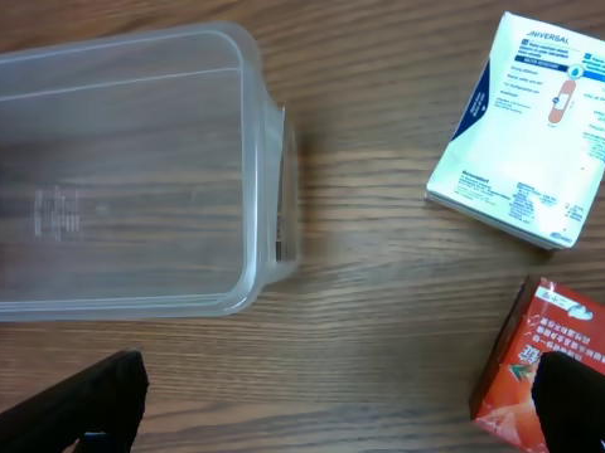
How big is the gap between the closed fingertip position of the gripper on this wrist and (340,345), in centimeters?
17.2

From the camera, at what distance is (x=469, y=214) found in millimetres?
226

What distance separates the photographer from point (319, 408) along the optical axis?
26.1cm

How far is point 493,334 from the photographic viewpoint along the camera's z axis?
0.236 m

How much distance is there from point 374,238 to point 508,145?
3.77 inches

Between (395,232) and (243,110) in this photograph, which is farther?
(395,232)

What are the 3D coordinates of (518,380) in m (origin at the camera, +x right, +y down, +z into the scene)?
(0.111, 0.079, 0.201)

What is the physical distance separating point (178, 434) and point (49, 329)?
12.7cm

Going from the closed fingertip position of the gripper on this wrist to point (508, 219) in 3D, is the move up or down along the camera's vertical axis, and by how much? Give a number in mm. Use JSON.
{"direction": "up", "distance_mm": 38}

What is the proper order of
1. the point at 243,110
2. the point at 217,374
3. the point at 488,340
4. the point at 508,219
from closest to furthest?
the point at 243,110, the point at 508,219, the point at 488,340, the point at 217,374

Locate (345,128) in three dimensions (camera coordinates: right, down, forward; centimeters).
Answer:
(3.0, -6.5, 27.1)

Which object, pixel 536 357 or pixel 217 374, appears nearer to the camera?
pixel 536 357

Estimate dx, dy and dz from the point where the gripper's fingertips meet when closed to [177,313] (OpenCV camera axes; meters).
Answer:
(-0.063, 0.005, 0.093)

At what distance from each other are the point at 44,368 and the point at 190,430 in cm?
12.5

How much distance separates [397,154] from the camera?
0.261 meters

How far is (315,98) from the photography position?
0.279 meters

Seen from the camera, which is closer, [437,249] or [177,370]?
[437,249]

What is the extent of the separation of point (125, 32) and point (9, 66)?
12.0 centimetres

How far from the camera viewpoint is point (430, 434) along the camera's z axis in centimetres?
24.2

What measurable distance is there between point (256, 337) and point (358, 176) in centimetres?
12.7

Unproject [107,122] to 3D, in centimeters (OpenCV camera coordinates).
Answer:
(-13.9, -7.5, 30.3)

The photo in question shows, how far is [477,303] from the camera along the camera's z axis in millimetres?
240

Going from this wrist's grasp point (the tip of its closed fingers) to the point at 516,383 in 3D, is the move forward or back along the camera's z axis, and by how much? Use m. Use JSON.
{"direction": "forward", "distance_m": 0.107}

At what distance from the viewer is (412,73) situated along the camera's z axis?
0.262 m

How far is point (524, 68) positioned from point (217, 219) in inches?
8.34

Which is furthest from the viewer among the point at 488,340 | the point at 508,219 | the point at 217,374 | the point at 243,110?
the point at 217,374

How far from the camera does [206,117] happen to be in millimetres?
293
